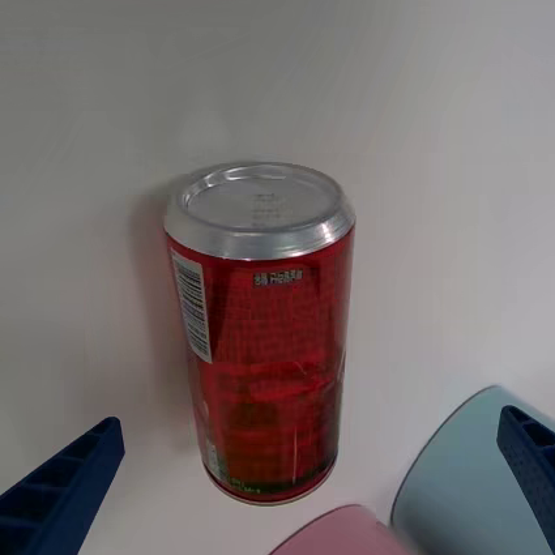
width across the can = 4.7 cm.
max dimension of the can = 11.1 cm.
